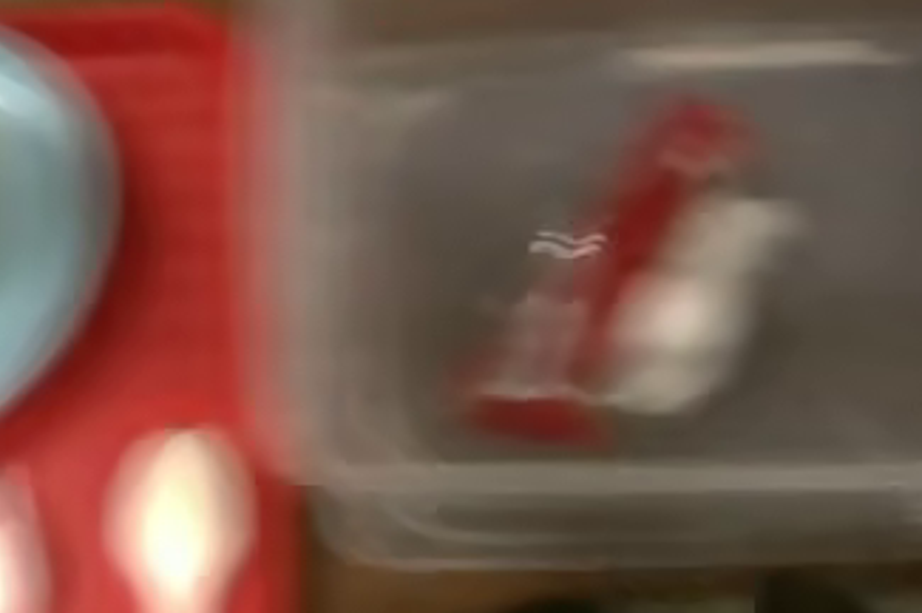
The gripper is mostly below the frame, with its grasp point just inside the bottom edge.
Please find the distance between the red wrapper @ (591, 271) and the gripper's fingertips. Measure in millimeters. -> 201mm.
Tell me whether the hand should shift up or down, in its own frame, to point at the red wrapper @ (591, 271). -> Down.
